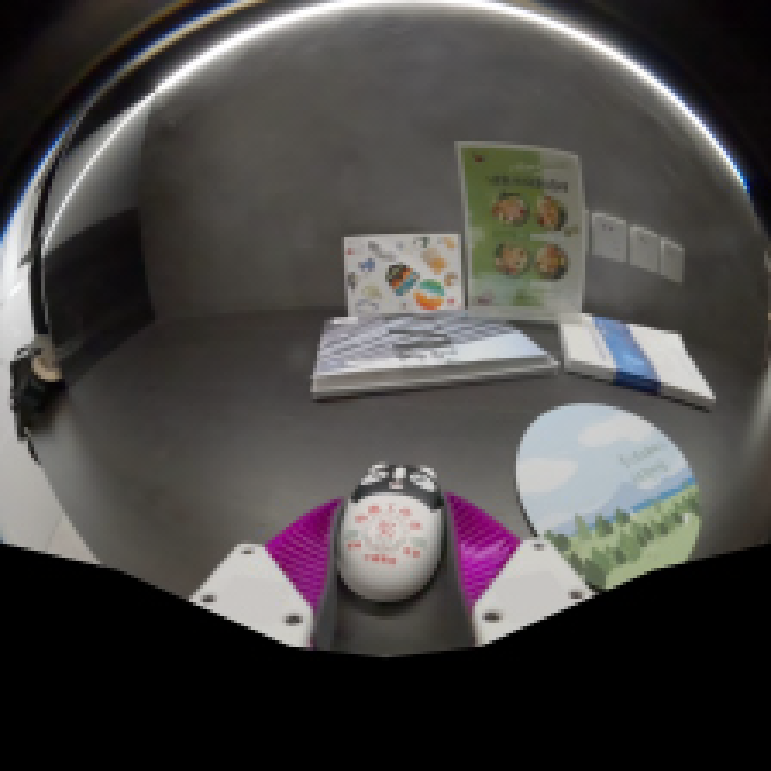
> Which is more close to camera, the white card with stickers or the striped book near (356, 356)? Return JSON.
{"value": "striped book"}
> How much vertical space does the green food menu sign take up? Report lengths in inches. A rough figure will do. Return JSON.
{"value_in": 12}
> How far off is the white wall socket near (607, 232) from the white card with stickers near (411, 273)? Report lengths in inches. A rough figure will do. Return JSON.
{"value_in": 17}
